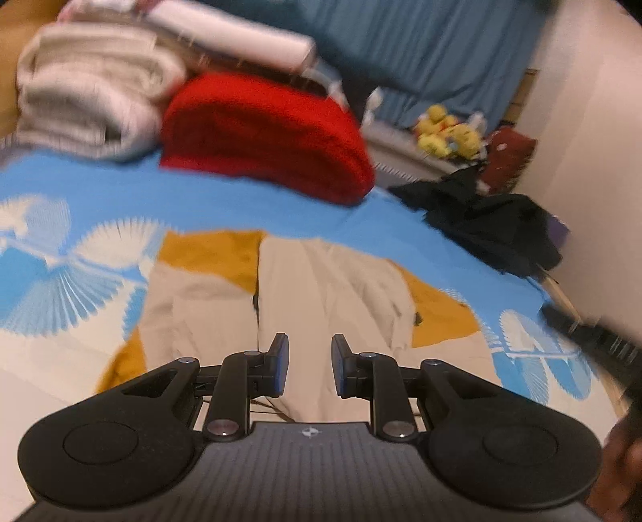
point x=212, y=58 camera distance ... 23.6 inches
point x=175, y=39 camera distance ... 21.3 inches
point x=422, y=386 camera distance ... 3.4 inches
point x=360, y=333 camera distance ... 16.2 inches
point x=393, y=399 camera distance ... 2.9 inches
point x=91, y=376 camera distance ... 10.4 inches
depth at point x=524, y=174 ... 49.1 inches
